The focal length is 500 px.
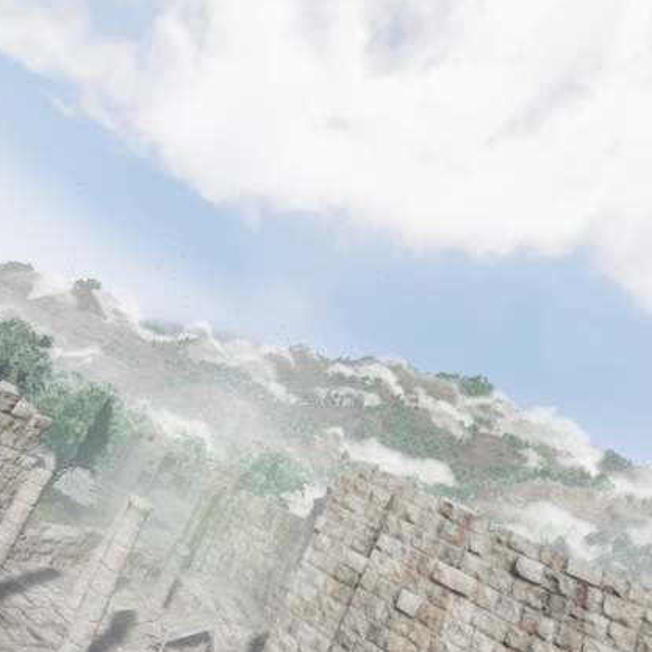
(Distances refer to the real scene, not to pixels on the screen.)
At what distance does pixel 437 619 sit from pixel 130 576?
45.2 ft

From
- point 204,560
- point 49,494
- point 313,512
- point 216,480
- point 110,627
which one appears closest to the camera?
point 110,627

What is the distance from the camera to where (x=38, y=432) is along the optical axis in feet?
46.1

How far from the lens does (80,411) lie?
31.8 metres

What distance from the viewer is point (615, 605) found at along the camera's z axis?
947 cm

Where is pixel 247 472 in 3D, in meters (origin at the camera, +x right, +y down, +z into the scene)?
(-3.98, 7.36, 24.04)

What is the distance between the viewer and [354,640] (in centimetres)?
1031

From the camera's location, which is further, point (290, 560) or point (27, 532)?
point (290, 560)

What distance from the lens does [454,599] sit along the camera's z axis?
1017cm

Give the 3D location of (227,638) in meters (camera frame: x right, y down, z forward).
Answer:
(-3.61, 11.33, 17.21)

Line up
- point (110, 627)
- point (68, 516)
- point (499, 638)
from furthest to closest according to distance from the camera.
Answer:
point (68, 516)
point (110, 627)
point (499, 638)

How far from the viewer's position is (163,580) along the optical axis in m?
16.8

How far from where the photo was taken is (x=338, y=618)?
10313mm

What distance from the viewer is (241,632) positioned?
59.2 ft

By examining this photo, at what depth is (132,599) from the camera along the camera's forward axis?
16.4 m

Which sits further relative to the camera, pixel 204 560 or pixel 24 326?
pixel 24 326

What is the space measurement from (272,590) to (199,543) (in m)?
4.06

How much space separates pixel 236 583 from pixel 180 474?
5907cm

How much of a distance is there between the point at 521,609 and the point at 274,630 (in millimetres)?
5041

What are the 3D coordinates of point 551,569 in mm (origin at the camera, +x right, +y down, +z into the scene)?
(4211, 4721, 9994)

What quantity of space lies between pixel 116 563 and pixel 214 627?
6.91 m

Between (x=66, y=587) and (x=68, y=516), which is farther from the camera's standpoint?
(x=68, y=516)

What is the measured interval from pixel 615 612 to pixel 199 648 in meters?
11.5
